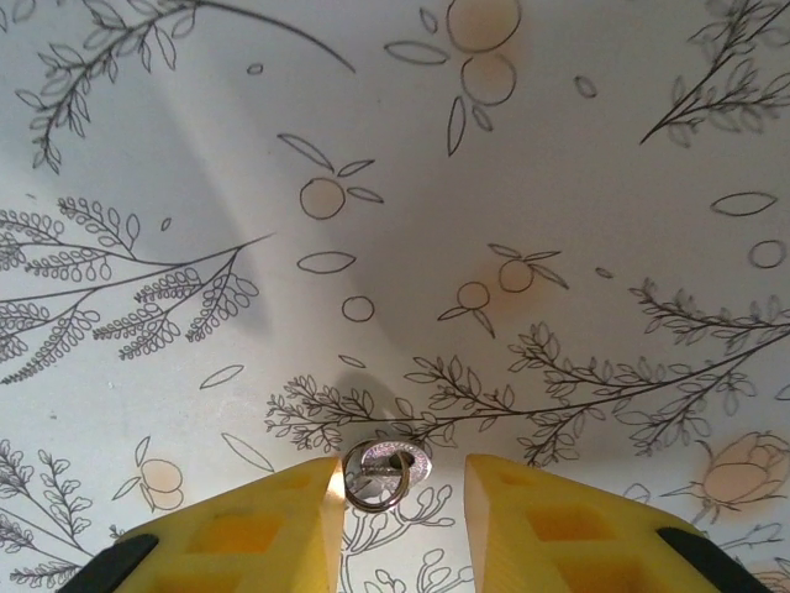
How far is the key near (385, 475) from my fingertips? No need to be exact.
0.01 m
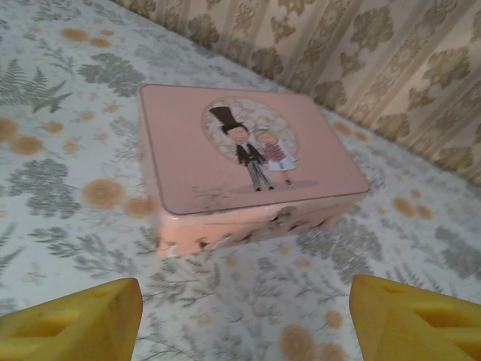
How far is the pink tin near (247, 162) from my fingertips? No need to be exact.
0.22 m
